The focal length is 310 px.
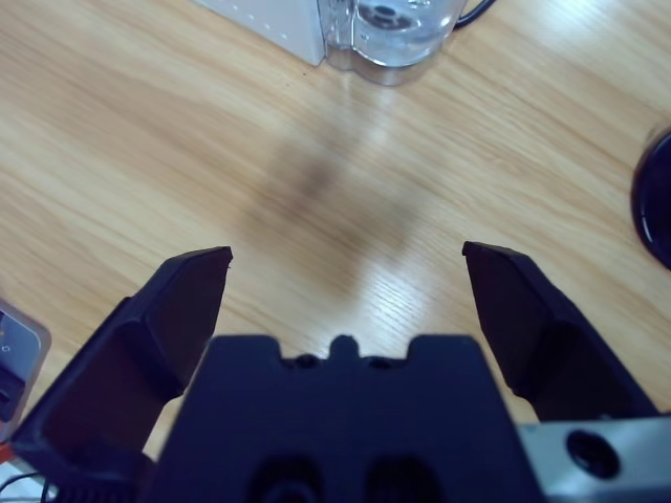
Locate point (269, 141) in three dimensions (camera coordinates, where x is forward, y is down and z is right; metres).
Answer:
(0.219, -0.087, -0.052)

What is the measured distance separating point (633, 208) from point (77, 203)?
0.40m

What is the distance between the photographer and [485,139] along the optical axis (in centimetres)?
21.5

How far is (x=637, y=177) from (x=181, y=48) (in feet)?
1.09

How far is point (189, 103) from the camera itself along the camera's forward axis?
8.62 inches

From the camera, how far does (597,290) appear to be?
0.22 metres

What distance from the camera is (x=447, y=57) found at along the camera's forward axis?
21.2cm

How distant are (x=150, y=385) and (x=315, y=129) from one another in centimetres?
19.0

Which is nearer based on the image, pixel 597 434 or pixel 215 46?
pixel 597 434

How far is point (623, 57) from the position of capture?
0.21 m

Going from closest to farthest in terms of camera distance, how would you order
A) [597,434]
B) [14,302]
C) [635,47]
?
[597,434] → [635,47] → [14,302]

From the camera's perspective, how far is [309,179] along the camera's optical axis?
0.724ft

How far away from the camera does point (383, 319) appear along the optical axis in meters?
0.23

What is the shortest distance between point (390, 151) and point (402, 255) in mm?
73

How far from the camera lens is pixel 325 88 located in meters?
0.21

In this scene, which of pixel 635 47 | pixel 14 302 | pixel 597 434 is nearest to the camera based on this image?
pixel 597 434

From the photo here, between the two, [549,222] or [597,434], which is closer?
[597,434]

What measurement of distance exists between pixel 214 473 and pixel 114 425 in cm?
4.4

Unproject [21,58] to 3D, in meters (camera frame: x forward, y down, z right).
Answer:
(0.219, -0.157, -0.244)

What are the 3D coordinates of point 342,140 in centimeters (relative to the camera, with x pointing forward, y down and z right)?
(21.8, -8.8, -0.1)

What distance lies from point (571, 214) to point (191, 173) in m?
0.27

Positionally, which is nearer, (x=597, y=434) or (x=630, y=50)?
(x=597, y=434)

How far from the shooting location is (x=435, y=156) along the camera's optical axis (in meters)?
0.22
